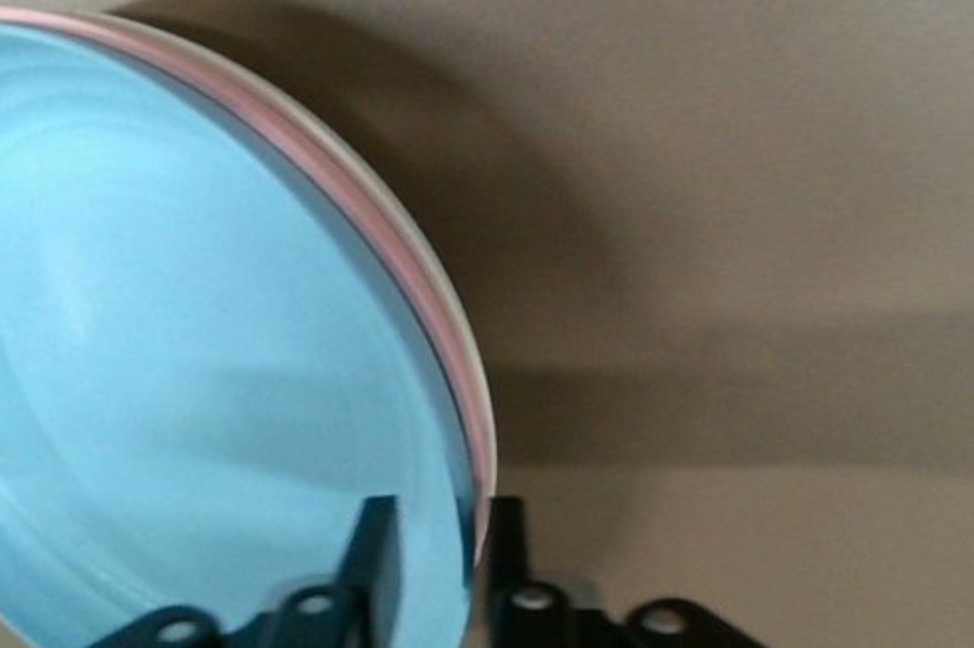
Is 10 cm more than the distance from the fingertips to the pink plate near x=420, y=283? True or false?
true
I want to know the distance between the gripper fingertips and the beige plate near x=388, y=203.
7.2 cm
